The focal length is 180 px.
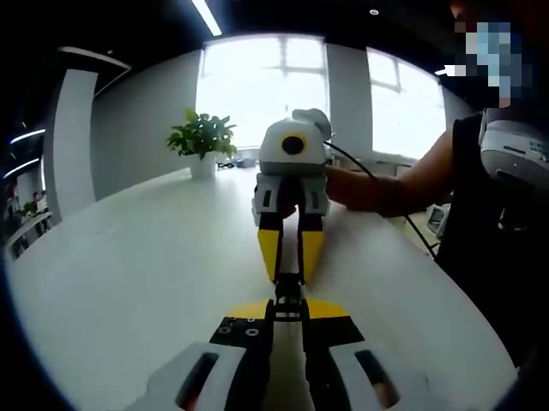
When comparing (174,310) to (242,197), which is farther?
(242,197)

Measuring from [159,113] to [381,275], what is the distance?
282.5 centimetres

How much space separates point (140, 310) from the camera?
0.386ft

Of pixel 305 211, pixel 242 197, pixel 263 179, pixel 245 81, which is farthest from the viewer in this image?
pixel 245 81

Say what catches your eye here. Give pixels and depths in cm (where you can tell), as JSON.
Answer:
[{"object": "white counter", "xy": [129, 282]}, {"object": "black buckle", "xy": [289, 295], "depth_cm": 12.0}]

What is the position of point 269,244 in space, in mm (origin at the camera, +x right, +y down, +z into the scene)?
(-12, 28, 171)

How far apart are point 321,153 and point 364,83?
8.799ft

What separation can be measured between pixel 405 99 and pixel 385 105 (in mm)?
467

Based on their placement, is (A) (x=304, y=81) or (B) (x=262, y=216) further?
(A) (x=304, y=81)

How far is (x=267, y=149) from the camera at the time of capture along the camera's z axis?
184mm

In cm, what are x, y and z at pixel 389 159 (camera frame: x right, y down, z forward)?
(152.3, -79.4, 217.9)

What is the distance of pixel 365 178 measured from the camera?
32.3 centimetres

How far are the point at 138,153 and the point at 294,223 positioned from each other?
2814 mm

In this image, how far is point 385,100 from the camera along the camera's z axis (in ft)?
6.35

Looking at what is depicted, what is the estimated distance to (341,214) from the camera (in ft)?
1.14

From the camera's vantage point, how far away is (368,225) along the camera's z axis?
29.4 centimetres

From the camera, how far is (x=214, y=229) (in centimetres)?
29.2

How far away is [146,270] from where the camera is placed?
17.6cm
